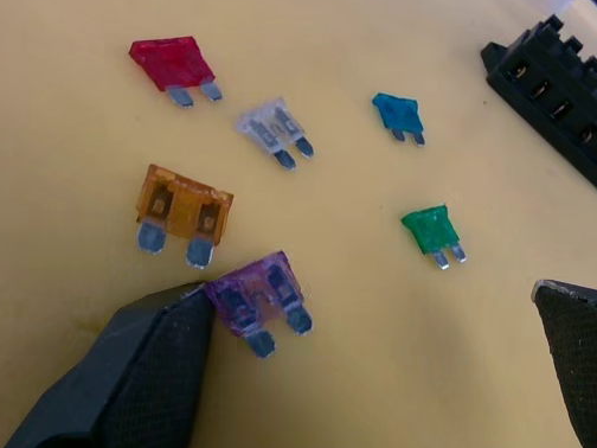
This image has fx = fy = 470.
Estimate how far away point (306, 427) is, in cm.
9.2
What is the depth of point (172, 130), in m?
0.11
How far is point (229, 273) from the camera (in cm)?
9.8
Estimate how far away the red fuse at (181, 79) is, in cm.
11.6
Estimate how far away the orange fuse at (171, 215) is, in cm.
9.4
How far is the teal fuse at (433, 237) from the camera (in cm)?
14.0
